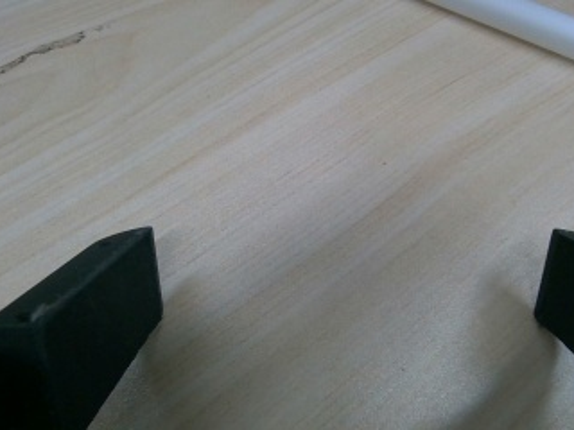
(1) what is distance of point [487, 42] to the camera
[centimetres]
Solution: It's 13.7 cm away.
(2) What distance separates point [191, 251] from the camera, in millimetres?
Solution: It's roughly 106 mm from the lens.
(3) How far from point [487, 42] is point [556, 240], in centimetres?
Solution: Just about 9.4 cm.
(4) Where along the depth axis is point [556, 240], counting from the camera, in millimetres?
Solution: 76 mm or so.
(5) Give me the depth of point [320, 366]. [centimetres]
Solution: Approximately 9.1 cm.
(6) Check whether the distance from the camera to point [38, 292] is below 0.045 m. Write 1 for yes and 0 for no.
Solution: 0
